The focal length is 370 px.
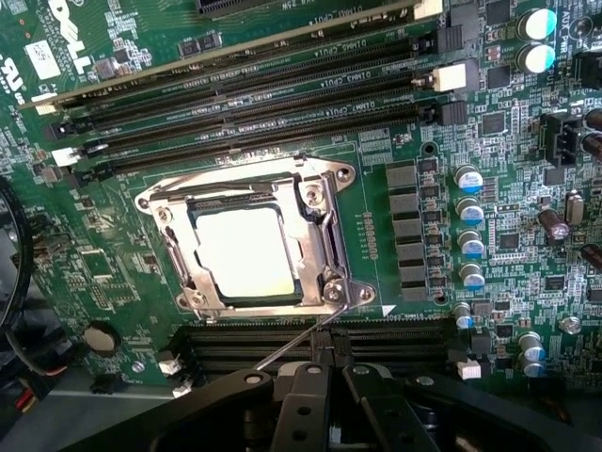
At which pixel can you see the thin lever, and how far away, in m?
[277, 354], 0.182 m

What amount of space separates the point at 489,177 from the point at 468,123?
0.021m

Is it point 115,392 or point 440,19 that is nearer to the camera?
point 440,19

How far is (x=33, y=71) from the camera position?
15.5cm

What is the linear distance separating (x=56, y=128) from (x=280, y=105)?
0.089m

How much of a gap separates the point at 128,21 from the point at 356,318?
15.4cm

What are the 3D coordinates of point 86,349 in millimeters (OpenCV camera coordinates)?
(-132, 74, 226)

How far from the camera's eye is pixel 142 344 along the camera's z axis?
0.218 meters

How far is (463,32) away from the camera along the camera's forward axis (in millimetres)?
100

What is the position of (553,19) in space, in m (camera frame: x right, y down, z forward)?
(0.071, -0.059, 0.102)

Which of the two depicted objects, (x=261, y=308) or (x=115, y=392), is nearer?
(x=261, y=308)

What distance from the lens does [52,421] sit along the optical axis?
0.225 meters

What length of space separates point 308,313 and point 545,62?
0.130m

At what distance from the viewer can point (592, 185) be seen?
0.126 meters

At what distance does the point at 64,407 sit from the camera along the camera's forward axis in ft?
0.769

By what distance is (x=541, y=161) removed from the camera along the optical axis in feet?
0.415

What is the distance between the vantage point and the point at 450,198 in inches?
5.47

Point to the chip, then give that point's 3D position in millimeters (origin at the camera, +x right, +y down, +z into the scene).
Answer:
(241, 253), at (-26, 10, 161)
